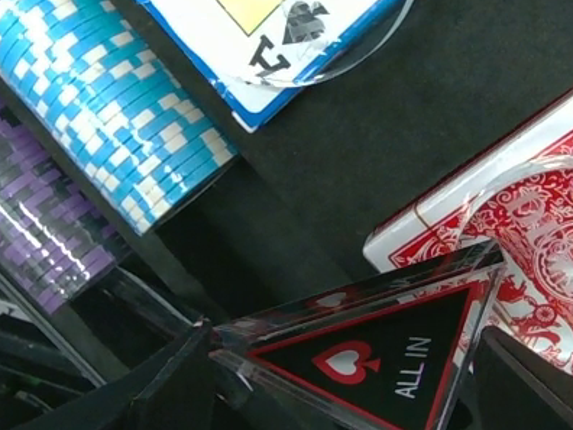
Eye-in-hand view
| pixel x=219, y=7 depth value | 15 centimeters. |
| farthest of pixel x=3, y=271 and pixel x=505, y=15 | Pixel x=3, y=271. |
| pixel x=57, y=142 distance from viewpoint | 20 centimeters. |
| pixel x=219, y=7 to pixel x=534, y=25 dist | 7 centimeters. |
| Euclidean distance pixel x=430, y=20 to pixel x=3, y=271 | 17 centimeters. |
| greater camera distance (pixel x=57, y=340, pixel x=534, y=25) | Pixel x=57, y=340. |
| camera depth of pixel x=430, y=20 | 14 centimeters. |
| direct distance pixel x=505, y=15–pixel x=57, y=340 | 18 centimeters. |
